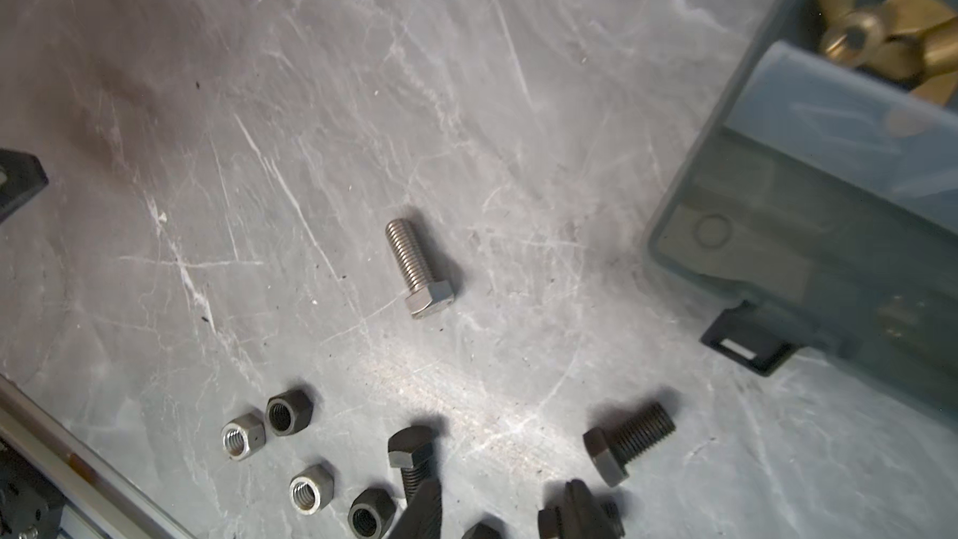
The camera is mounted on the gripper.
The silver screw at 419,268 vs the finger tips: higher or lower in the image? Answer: Higher
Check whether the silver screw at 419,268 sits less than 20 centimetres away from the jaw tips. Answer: Yes
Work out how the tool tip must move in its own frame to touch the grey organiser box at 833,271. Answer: Right by 14.3 centimetres, up by 2.7 centimetres and forward by 7.7 centimetres
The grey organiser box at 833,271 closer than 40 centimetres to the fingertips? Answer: Yes
